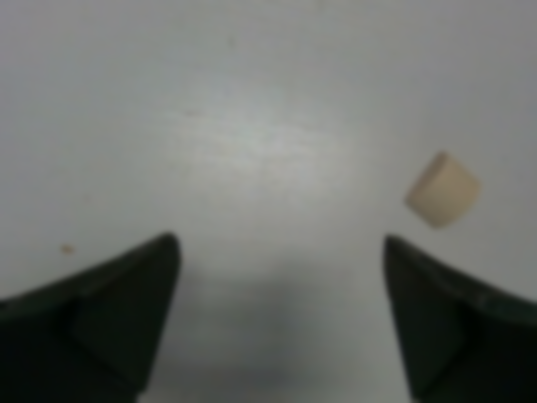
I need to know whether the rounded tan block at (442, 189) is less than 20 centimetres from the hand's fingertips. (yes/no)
Yes.
